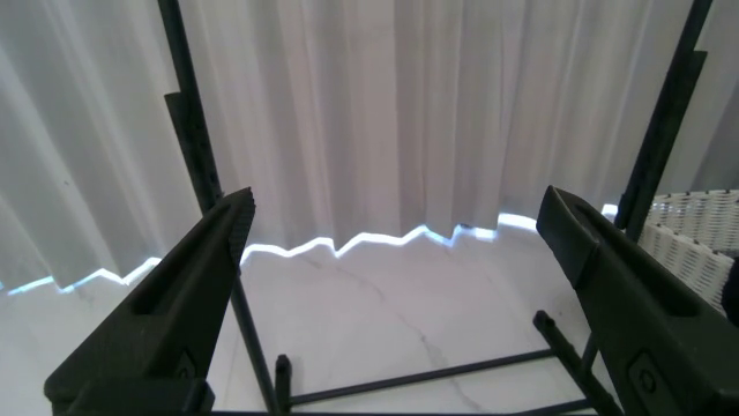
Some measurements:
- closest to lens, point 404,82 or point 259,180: Point 404,82
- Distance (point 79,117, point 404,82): 1031 millimeters
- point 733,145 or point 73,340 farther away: Point 733,145
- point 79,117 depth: 1168 millimeters
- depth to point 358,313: 1150 millimeters
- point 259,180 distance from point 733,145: 1733 millimeters
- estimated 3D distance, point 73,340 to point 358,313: 862 millimeters
